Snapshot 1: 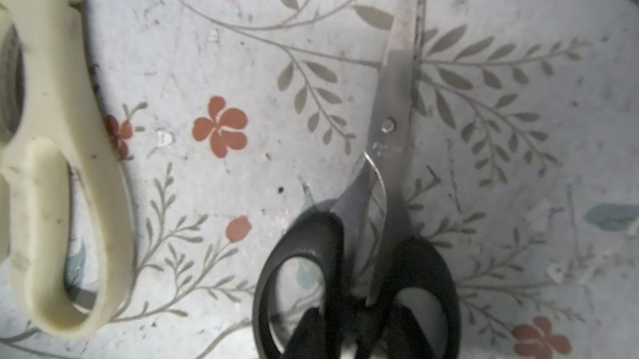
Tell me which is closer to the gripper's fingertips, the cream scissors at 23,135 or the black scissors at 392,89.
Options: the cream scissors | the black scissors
the black scissors
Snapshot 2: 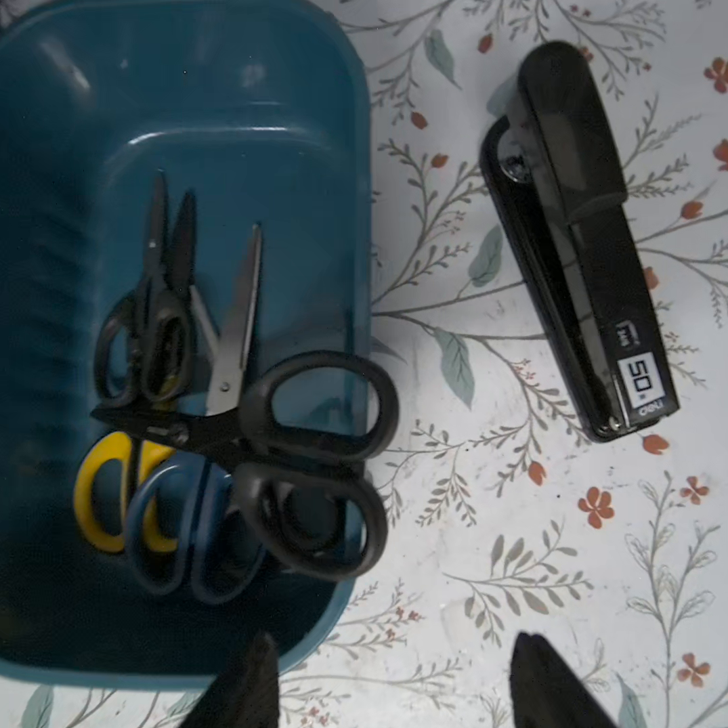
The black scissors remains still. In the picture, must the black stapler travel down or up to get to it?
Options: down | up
down
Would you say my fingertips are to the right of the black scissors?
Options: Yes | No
Yes
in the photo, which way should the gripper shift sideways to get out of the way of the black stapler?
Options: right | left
left
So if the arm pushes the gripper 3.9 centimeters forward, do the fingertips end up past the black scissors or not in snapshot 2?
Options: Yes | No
No
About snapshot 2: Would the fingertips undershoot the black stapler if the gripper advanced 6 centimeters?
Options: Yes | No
Yes
